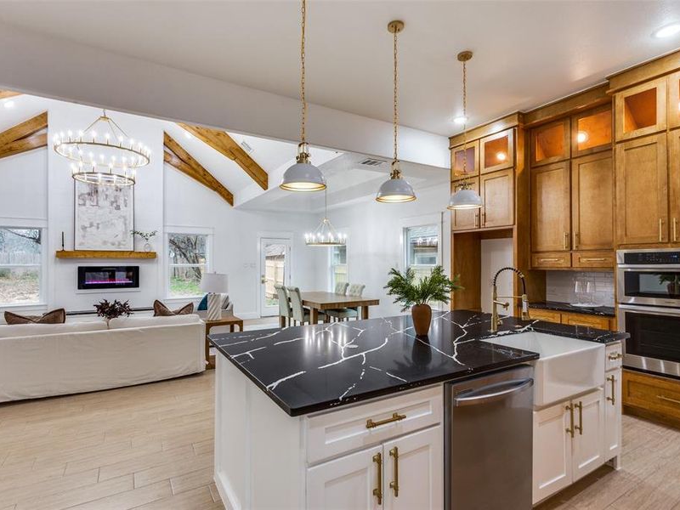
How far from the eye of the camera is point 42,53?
2.52 m

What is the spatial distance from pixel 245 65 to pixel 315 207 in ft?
18.9

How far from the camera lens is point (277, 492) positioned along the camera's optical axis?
136cm

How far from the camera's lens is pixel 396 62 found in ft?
9.40

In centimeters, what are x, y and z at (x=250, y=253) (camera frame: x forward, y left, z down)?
(857, 216, -3)

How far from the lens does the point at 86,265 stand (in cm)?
671

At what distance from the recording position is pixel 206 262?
318 inches

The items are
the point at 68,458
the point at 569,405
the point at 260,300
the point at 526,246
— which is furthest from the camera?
the point at 260,300

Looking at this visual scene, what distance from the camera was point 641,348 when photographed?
9.77 feet

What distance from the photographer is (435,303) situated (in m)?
5.76

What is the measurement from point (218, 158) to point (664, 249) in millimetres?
6960

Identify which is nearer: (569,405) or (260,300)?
(569,405)

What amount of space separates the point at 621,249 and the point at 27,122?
28.8 ft

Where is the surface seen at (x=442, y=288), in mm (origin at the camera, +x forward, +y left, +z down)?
(2230, -644, 211)

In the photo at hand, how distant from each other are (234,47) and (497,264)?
12.8 feet

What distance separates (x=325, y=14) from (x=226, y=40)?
30.9 inches

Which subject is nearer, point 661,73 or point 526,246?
point 661,73

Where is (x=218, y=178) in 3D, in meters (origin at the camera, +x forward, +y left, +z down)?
(7.98, 2.72, -1.73)

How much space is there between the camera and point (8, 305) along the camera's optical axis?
20.4ft

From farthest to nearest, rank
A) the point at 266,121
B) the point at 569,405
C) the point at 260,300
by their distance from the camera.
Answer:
the point at 260,300 > the point at 266,121 > the point at 569,405

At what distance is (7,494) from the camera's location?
2.13 meters

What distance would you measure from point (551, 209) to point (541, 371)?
2555mm

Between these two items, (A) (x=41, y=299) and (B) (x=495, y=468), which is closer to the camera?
(B) (x=495, y=468)
